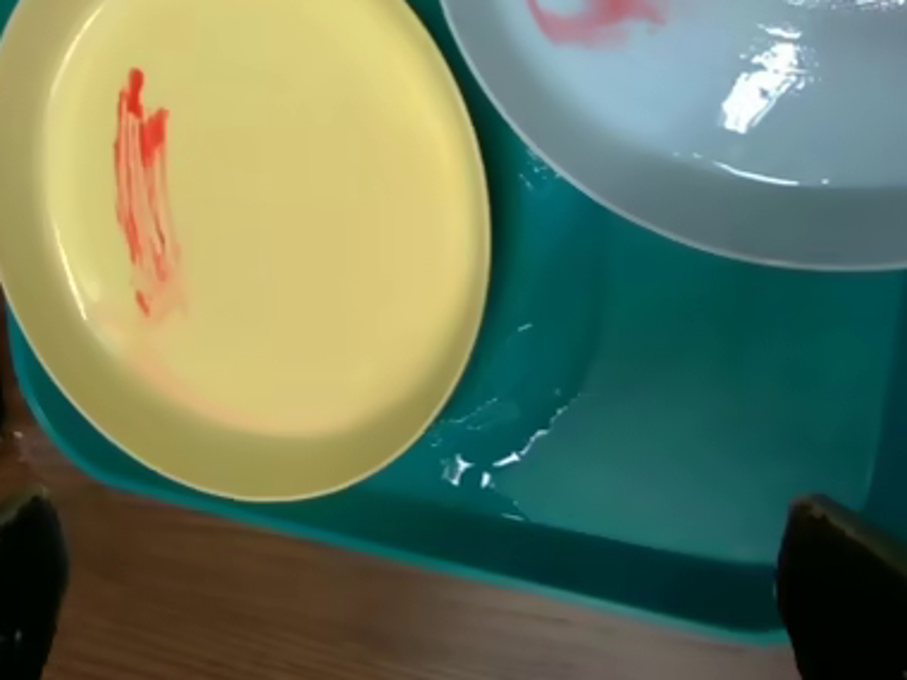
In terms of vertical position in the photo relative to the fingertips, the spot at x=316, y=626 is further down.
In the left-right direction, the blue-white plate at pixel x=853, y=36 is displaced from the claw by 0.102 m right.
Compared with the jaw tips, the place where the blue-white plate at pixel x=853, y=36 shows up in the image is higher.
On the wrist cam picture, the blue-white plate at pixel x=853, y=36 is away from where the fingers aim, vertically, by 0.041 m up.
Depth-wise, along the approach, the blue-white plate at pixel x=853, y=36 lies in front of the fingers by 0.115 m.
